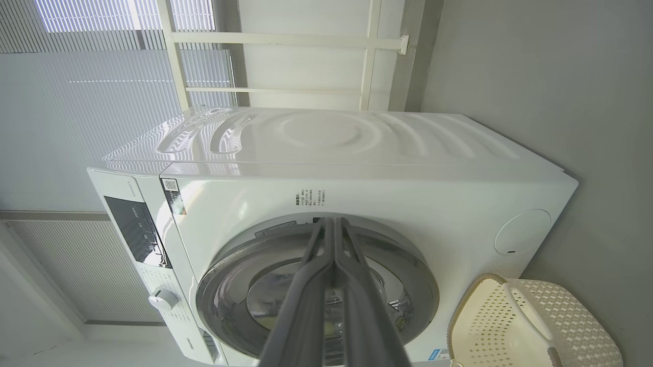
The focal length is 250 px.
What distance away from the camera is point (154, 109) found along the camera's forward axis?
3.582ft

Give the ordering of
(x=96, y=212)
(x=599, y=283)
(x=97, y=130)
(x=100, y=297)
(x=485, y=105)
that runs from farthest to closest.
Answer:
(x=100, y=297) → (x=96, y=212) → (x=97, y=130) → (x=485, y=105) → (x=599, y=283)

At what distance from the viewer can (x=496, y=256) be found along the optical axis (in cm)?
45.0

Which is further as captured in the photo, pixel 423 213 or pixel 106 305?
pixel 106 305

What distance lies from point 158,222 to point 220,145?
0.163m

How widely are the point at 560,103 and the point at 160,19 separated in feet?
4.189

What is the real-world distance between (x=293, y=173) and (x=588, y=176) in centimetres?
47.5

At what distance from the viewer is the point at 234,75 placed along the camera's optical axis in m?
1.025

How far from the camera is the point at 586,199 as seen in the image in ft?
1.276

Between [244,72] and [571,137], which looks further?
[244,72]

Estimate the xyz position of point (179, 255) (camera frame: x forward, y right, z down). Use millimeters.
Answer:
(433, -259, 130)

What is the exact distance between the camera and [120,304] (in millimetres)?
1712

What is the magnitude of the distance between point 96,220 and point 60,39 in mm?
928

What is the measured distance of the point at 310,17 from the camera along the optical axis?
0.940 meters

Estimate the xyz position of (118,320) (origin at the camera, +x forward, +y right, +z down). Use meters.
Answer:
(1.798, -1.568, 1.047)

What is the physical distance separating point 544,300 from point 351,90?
92.1cm

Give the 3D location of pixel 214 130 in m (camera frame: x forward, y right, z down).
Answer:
(0.506, -0.228, -0.106)

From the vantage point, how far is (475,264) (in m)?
0.461

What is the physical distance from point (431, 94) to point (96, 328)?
2.723 metres

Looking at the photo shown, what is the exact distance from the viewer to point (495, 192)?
0.380 meters

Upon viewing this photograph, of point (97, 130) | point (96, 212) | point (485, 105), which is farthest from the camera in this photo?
point (96, 212)

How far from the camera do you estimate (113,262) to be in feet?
4.985

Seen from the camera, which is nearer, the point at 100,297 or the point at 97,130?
the point at 97,130
